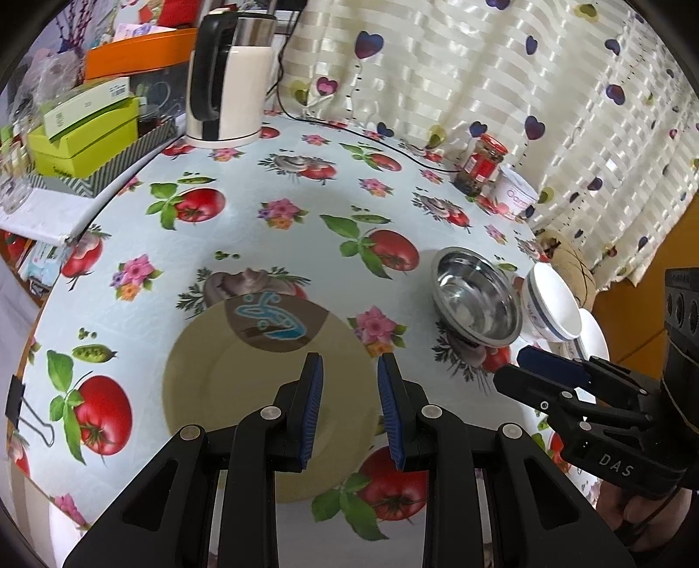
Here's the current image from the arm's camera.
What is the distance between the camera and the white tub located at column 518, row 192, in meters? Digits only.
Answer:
0.452
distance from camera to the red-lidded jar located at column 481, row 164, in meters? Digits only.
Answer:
0.441
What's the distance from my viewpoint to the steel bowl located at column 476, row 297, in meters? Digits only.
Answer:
0.308
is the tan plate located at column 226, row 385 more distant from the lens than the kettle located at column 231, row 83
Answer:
No.
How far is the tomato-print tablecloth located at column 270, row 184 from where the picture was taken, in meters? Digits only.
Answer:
0.329
